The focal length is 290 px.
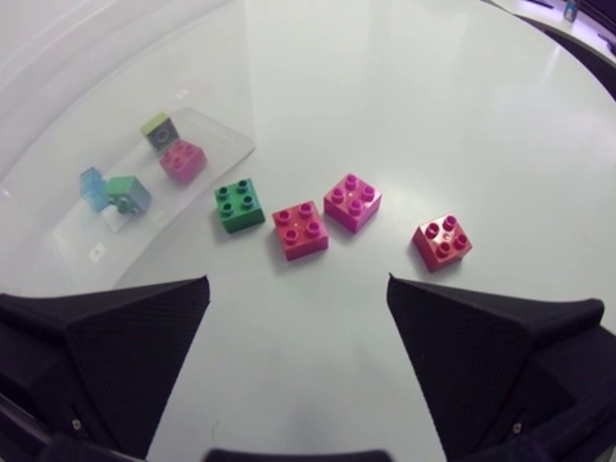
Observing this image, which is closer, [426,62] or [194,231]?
[194,231]

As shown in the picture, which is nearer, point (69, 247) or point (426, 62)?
point (69, 247)

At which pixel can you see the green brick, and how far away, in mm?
[239, 207], 212 mm

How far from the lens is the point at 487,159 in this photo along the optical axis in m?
0.24

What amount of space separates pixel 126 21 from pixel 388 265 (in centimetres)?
21.8

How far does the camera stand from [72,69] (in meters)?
0.09

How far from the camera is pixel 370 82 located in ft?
1.01

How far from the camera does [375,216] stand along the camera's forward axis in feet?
0.73

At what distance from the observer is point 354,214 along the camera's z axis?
0.20 meters

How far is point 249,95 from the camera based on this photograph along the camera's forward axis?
21.7 cm

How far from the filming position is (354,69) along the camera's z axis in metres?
0.33

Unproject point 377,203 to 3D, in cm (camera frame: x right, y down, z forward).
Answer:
(5.3, -2.1, 21.7)

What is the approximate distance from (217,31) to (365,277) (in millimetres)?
194

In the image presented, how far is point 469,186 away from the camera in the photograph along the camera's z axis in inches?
9.07

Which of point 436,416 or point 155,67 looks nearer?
point 436,416

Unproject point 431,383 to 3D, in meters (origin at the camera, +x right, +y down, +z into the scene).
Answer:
(0.038, 0.047, 0.074)

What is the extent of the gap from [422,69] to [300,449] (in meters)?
0.42

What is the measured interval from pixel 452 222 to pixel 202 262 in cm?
18.9
